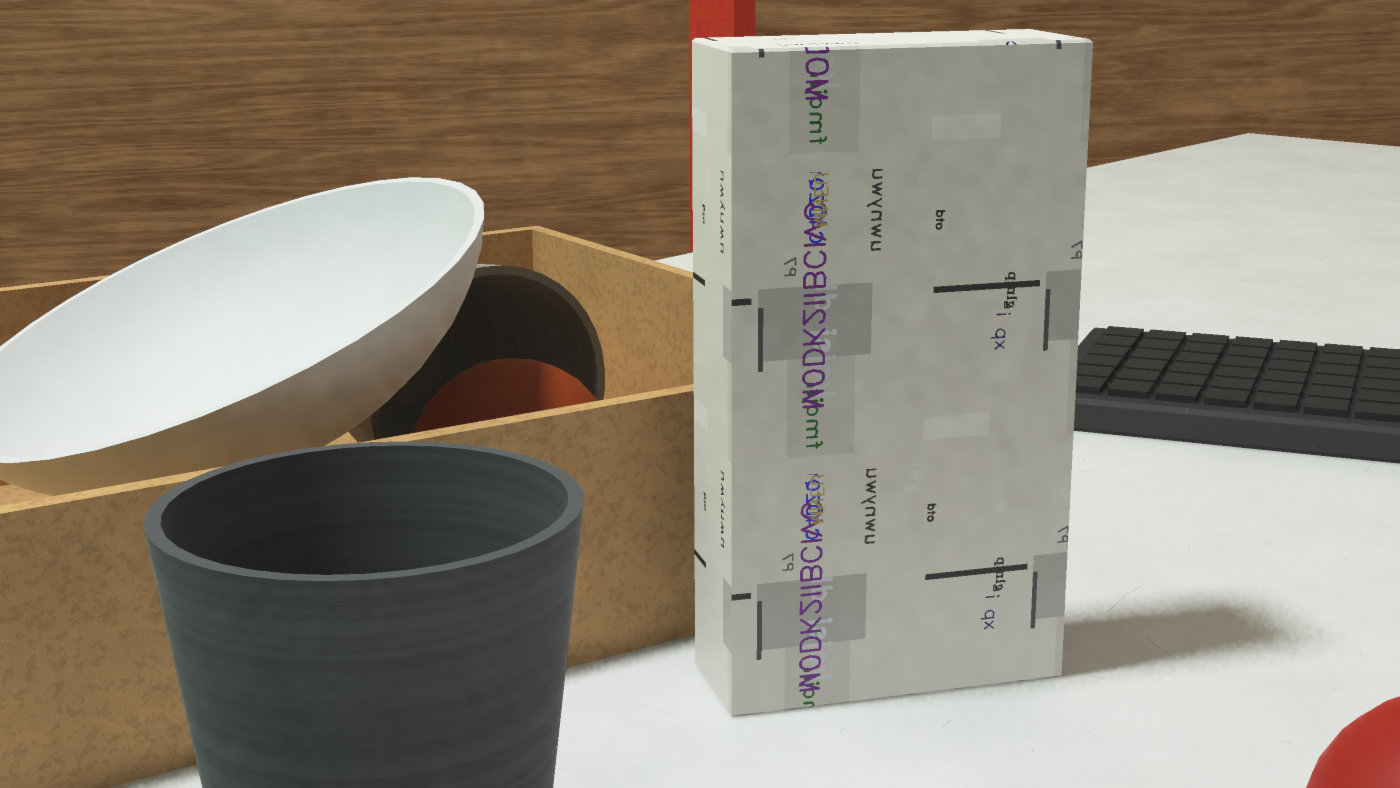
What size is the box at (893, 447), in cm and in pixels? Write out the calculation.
Real size ~ 17.8 cm
Edge pixels: (892, 33), (895, 696)
Size in pixels = sqrt((895 - 892)**2 + (696 - 33)**2) = 663 px
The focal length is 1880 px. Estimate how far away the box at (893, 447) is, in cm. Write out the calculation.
Depth = focal length * real size / size in pixels = 1880 * 17.8 / 663 = 50.5 cm
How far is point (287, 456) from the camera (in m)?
0.39
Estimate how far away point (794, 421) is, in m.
0.48
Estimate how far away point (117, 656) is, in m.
0.46
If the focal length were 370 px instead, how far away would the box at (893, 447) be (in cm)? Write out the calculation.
Depth = focal length * real size / size in pixels = 370 * 17.8 / 663 = 9.9 cm
